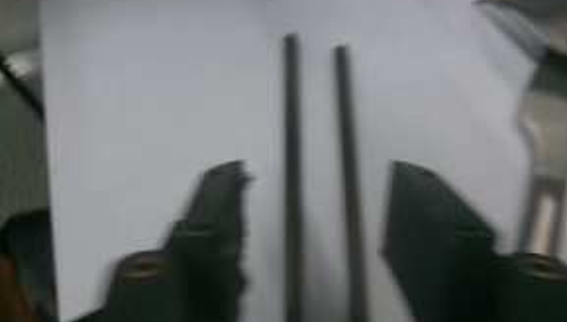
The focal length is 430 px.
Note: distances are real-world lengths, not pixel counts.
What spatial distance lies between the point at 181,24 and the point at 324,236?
13.1cm

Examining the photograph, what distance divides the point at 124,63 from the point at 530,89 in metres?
0.174

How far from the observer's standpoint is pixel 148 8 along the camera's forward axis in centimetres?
22.1

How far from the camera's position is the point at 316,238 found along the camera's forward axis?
0.146m

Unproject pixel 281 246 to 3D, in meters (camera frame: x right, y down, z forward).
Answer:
(-0.001, 0.029, 0.145)

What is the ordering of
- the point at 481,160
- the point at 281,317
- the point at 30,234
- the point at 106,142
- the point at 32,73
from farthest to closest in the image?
the point at 32,73 > the point at 30,234 > the point at 106,142 > the point at 481,160 > the point at 281,317

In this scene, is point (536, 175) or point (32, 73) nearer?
point (536, 175)

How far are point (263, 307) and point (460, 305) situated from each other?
76mm

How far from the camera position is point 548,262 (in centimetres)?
7.2

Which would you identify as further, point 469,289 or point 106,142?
point 106,142

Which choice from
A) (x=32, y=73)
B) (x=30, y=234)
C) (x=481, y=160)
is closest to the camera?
(x=481, y=160)

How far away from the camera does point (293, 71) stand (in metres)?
0.186

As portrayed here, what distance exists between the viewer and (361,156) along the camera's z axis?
0.161 metres

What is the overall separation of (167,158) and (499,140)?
0.416ft

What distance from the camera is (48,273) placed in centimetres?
23.9

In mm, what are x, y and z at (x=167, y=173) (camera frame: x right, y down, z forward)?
(-45, 5, 166)

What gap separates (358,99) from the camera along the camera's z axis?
0.578 feet

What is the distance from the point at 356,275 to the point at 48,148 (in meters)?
0.137

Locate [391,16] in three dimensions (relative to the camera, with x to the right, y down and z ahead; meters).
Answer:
(0.050, -0.067, 0.200)

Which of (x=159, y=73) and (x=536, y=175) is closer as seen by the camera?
(x=536, y=175)

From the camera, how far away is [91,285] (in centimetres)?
14.4

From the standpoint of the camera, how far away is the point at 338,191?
154 millimetres
